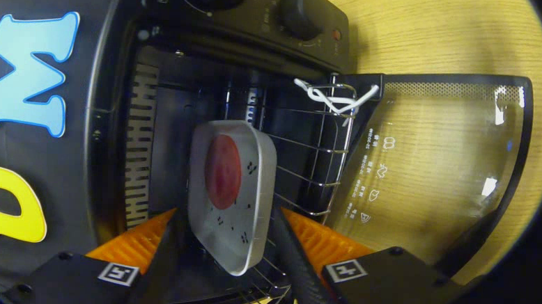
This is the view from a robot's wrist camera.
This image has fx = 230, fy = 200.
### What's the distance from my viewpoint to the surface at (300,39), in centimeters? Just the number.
12.7

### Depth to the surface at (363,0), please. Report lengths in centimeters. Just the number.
16.1

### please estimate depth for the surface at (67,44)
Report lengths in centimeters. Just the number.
32.3

